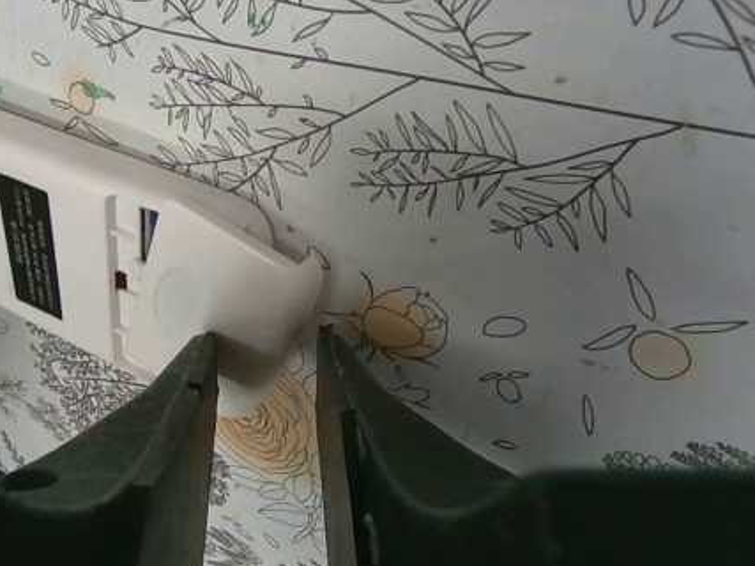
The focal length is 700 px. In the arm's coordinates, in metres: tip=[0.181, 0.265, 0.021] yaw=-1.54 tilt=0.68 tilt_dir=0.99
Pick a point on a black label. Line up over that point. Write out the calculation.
Black label: at (23, 204)
Where the gripper would land: (268, 349)
Gap right in the picture ~ -0.062 m
Gap up in the picture ~ 0.022 m
Picture right, in the arm's axes = (cos(yaw), sin(yaw)) = (cos(-1.54), sin(-1.54)) = (0.031, -1.000)
Picture up, in the arm's axes = (-sin(yaw), cos(yaw)) = (1.000, 0.031)
Move = gap right * picture right + gap up * picture up = -0.062 * (0.031, -1.000) + 0.022 * (1.000, 0.031) = (0.020, 0.063) m
New position = tip + move = (0.181, 0.265) + (0.020, 0.063) = (0.201, 0.328) m
Distance to move = sqrt(0.020**2 + 0.063**2) = 0.066 m
Lined up before moving (within 0.02 m)? 0.066 >= 0.02, so no
